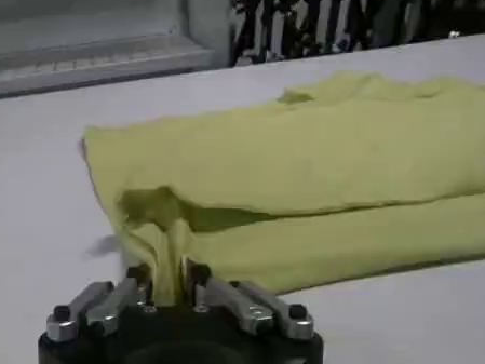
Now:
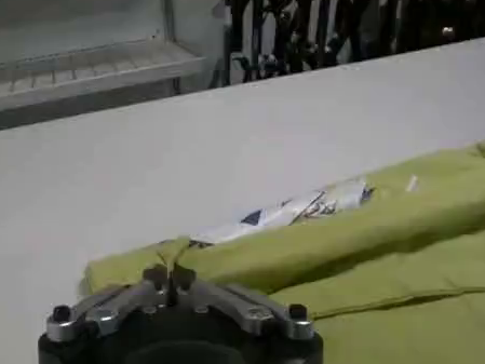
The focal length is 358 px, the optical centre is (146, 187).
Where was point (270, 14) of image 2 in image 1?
[277, 13]
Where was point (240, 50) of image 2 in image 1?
[252, 47]
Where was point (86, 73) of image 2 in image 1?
[105, 61]
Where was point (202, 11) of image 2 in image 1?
[213, 7]
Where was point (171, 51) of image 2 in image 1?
[185, 45]
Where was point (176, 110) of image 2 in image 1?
[172, 86]
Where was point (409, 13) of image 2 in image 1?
[420, 17]
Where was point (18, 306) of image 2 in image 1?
[26, 200]
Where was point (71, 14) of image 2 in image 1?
[95, 8]
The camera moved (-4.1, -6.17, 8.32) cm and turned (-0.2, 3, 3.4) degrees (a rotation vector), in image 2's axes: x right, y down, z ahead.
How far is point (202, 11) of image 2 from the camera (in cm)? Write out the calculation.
Same point in image 1: (213, 7)
Lens distortion: small
Without the rotation = (213, 7) rotated by (0.2, -3, -3.4) degrees = (183, 4)
Shift in x = 183 - 202 = -19 px
Pixels from centre = 183 - 146 = 37 px
Depth = (focal length * move right - pixels from centre * move ahead) / shift = (358 * (-4.1) - 37 * 8.32) / (-19) = (-1467.8 - 307.84) / (-19) = -1775.64 / (-19) = 93.5 cm
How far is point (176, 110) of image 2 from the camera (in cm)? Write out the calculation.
Same point in image 1: (172, 86)
Lens distortion: small
Without the rotation = (172, 86) rotated by (0.2, -3, -3.4) degrees = (147, 84)
Shift in x = 147 - 176 = -29 px
Pixels from centre = 147 - 146 = 1 px
Depth = (focal length * move right - pixels from centre * move ahead) / shift = (358 * (-4.1) - 1 * 8.32) / (-29) = (-1467.8 - 8.32) / (-29) = -1476.12 / (-29) = 50.9 cm
